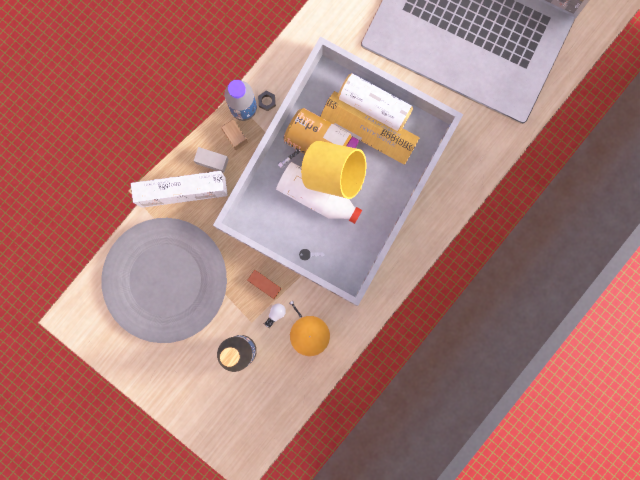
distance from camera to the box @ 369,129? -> about 1.70 m
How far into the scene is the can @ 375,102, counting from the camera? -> about 1.66 m
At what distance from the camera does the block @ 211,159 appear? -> about 1.71 m
